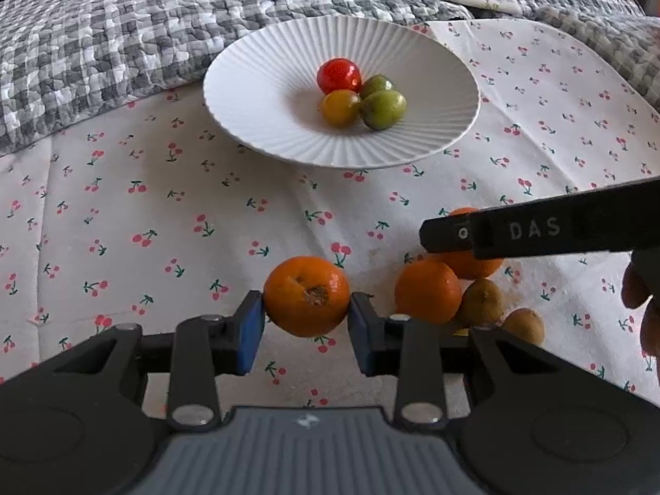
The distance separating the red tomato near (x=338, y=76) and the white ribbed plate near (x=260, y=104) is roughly 6.5 centimeters.
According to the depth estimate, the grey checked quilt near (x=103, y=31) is 32.1 centimeters from the camera.
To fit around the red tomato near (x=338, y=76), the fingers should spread 3.5 centimeters.
